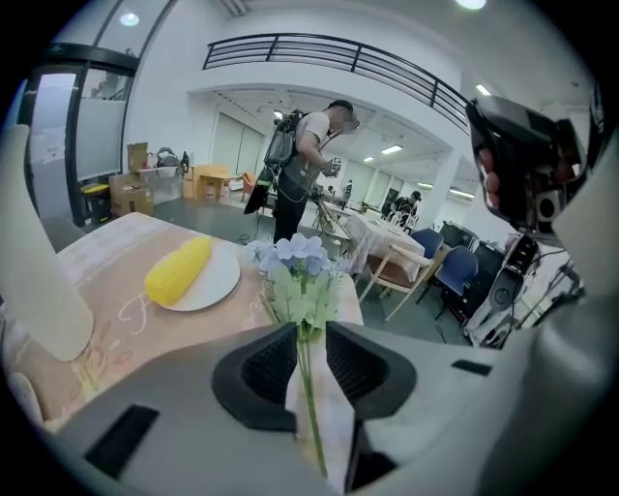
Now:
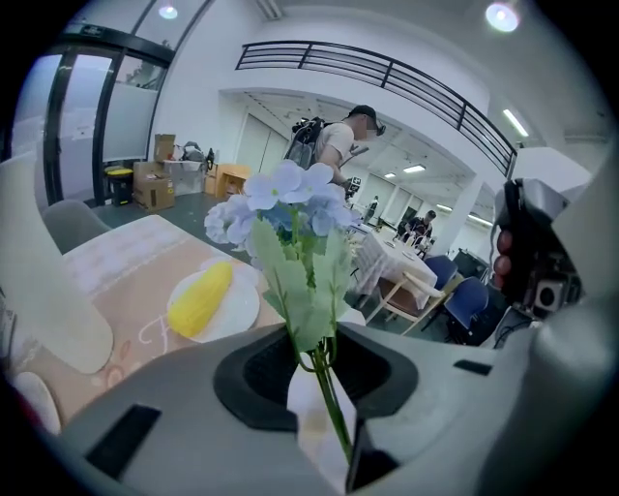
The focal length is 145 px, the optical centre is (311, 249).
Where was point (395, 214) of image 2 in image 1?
[377, 197]
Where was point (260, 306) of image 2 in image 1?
[241, 275]
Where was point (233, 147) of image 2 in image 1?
[207, 148]
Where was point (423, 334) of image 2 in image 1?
[418, 308]
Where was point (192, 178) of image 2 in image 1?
[169, 184]
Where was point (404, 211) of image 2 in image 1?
[386, 193]
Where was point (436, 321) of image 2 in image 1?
[430, 292]
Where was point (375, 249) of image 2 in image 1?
[360, 228]
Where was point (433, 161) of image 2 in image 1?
[410, 140]
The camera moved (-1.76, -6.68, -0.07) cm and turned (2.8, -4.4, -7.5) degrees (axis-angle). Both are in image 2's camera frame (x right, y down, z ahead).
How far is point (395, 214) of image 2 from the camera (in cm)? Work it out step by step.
Match in image 1: (377, 197)
Lens distortion: too large to triangulate
Depth ≈ 496.9 cm
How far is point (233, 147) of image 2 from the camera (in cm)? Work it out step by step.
Match in image 1: (207, 148)
Lens distortion: too large to triangulate
Depth ≈ 327.6 cm
